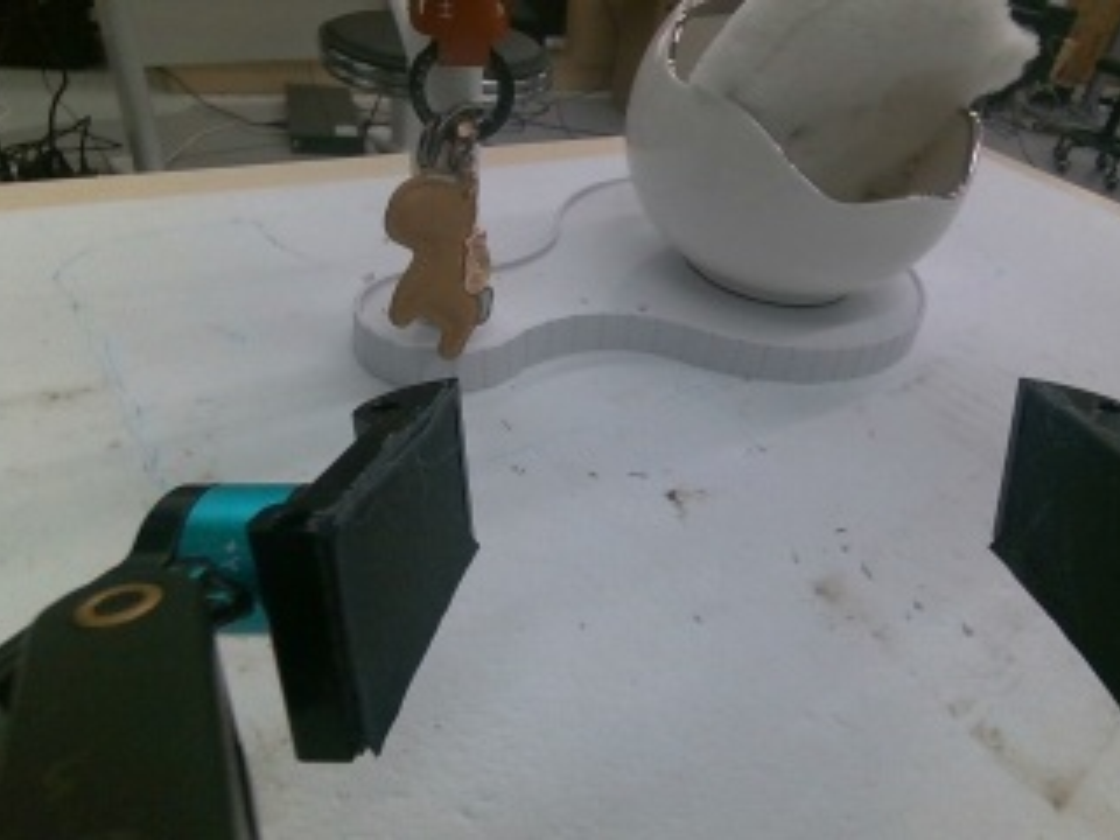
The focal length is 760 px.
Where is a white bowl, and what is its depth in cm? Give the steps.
Pixel: (789, 246)
Edge pixels: (632, 100), (937, 241)
Size in pixels = sqrt((937 - 632)**2 + (241 - 100)**2) = 336 px
True size ~ 12.3 cm
Distance from the camera = focal length * true size / size in pixels = 760 * 12.3 / 336 = 27.8 cm
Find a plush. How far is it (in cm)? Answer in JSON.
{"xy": [852, 75], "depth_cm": 25.9}
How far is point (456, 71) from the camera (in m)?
0.206
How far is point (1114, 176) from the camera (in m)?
3.084
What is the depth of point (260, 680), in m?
0.158
